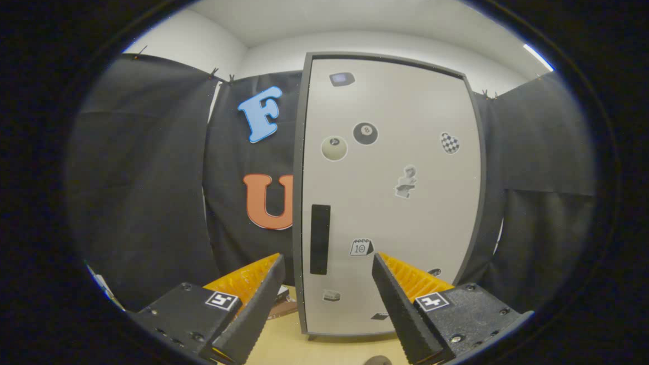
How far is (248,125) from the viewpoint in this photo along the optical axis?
90.7cm

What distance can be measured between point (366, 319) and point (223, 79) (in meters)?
1.58

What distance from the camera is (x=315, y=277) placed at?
304 mm

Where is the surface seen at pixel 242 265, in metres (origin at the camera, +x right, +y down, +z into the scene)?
(-0.481, 0.547, 0.883)

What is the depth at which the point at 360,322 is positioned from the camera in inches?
11.77

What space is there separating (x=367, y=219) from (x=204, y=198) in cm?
101.1

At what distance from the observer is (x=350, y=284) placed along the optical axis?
0.30 meters

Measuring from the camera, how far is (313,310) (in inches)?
12.19

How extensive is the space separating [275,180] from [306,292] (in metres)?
0.65

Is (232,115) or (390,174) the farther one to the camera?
(232,115)

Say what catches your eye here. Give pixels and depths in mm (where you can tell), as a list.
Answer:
- shoe cabinet (387, 195): 287 mm
- white ceiling (310, 12)
- tall black handle (319, 239): 297 mm

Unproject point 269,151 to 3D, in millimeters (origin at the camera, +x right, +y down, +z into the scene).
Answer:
(-274, -179, 881)

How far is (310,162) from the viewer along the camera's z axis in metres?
0.30

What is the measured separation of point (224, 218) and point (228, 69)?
1211 mm

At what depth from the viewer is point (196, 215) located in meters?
0.84

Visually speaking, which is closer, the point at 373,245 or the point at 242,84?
the point at 373,245

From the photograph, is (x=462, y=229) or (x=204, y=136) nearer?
(x=462, y=229)

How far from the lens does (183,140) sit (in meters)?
0.77
